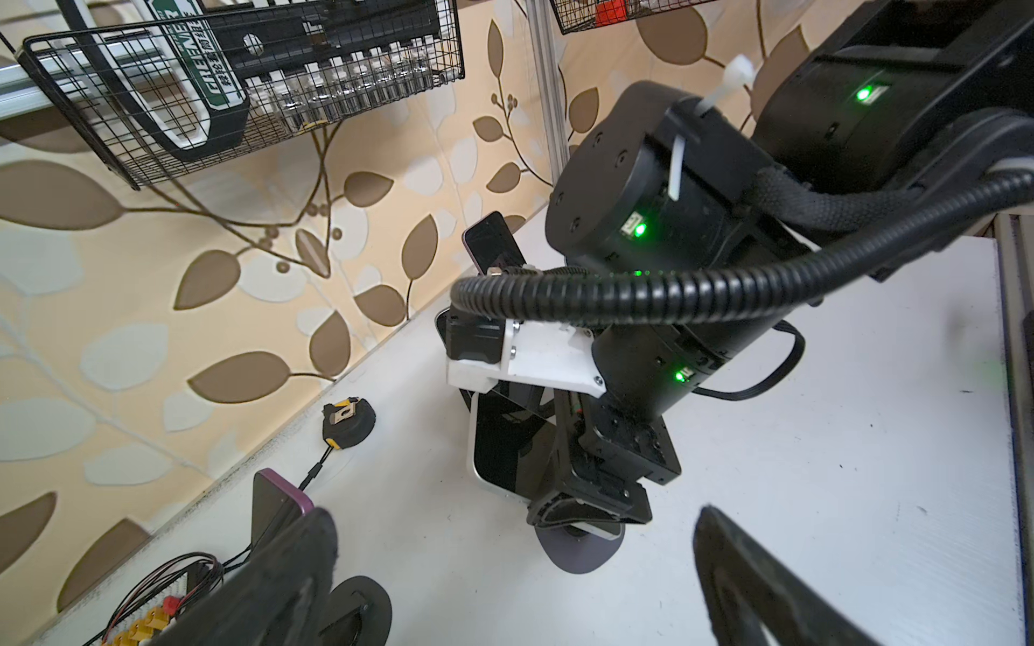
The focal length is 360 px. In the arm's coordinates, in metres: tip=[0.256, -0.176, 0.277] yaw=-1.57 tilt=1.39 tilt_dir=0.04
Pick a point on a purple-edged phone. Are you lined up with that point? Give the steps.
Purple-edged phone: at (281, 503)
Where the gripper would land, going straight down: below the image
Offset right in the image ≈ -0.195 m
Offset up in the image ≈ 0.088 m
Image right, in the arm's axes = (cos(yaw), sin(yaw)) = (cos(-1.57), sin(-1.57)) = (0.001, -1.000)
Image up, in the arm's axes = (-sin(yaw), cos(yaw)) = (1.000, 0.001)
Move = offset right × image right + offset up × image up = -0.195 × (0.001, -1.000) + 0.088 × (1.000, 0.001) = (0.088, 0.195) m
New position = tip + move = (0.256, -0.176) + (0.088, 0.195) = (0.344, 0.019) m
Distance to move = √(0.088² + 0.195²) = 0.214 m
Lined up (within 0.02 m)? 0.214 ≥ 0.02, so no
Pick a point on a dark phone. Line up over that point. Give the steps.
Dark phone: at (490, 243)
Where the gripper would land, going straight down: below the image
Offset right in the image ≈ -0.057 m
Offset up in the image ≈ 0.406 m
Image right, in the arm's axes = (cos(yaw), sin(yaw)) = (cos(-1.57), sin(-1.57)) = (0.001, -1.000)
Image up, in the arm's axes = (-sin(yaw), cos(yaw)) = (1.000, 0.001)
Move = offset right × image right + offset up × image up = -0.057 × (0.001, -1.000) + 0.406 × (1.000, 0.001) = (0.406, 0.057) m
New position = tip + move = (0.256, -0.176) + (0.406, 0.057) = (0.662, -0.119) m
Distance to move = √(0.406² + 0.057²) = 0.410 m
Lined up to begin with (within 0.02 m)? 0.410 ≥ 0.02, so no
